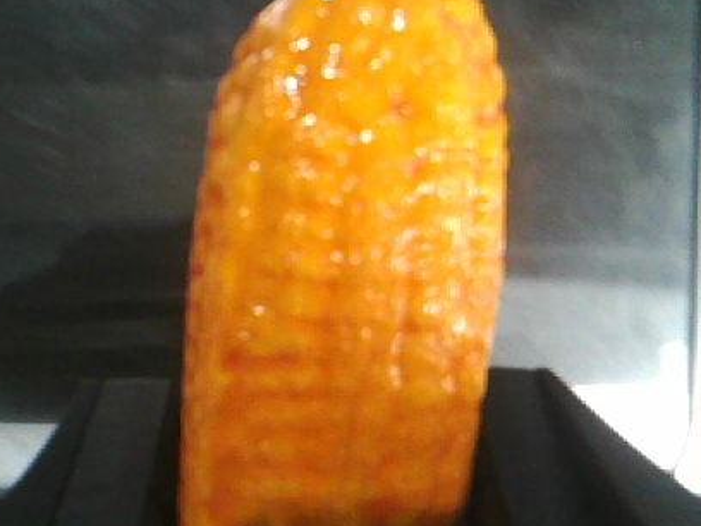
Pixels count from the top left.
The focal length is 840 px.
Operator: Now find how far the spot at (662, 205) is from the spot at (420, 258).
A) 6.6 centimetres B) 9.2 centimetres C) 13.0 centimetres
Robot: A
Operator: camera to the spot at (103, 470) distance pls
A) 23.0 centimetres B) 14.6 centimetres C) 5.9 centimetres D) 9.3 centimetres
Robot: D
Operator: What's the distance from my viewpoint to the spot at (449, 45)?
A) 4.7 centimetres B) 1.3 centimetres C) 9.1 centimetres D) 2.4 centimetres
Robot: C
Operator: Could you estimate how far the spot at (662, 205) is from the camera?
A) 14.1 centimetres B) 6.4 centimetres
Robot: A
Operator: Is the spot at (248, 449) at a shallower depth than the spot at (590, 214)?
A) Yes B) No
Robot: A
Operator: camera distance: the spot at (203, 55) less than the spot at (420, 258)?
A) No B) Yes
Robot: A
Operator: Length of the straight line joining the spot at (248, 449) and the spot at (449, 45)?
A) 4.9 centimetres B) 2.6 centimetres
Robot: A
